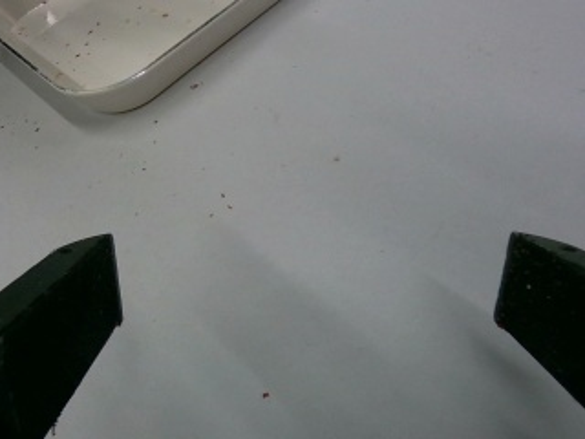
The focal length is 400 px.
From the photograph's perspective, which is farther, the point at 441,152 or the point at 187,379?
the point at 441,152

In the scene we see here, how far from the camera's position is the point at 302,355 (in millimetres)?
114

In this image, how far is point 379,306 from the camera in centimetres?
11.8

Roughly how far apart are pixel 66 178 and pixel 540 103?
188mm

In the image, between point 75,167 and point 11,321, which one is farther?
point 75,167

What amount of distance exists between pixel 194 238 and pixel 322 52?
0.345 feet

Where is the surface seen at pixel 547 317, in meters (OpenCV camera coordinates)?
(0.049, 0.019, 0.078)

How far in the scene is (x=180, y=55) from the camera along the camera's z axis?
0.172 meters

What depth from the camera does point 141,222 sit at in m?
0.145

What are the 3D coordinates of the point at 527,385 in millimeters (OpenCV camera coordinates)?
(59, 42, 104)

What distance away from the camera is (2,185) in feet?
0.540

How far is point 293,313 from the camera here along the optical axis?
0.120m

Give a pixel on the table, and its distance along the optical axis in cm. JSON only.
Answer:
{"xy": [393, 145], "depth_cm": 14.8}

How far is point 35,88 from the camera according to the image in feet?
0.648

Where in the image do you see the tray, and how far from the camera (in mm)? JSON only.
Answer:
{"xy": [110, 90], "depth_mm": 160}

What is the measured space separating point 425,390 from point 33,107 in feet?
0.689

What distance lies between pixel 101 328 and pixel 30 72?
0.190 m

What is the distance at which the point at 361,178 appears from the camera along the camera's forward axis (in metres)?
0.143

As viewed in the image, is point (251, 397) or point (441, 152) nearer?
point (251, 397)
